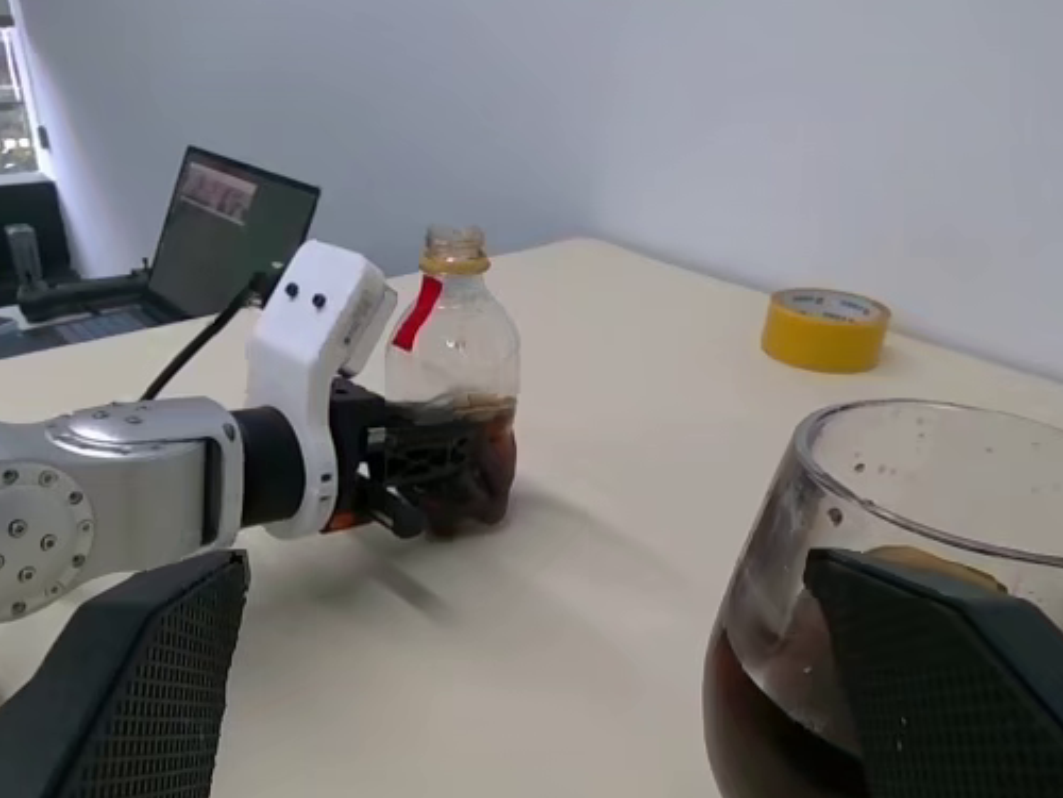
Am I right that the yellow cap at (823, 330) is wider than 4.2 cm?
yes
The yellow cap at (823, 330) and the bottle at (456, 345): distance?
36.5 cm
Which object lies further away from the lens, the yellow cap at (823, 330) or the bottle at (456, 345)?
the yellow cap
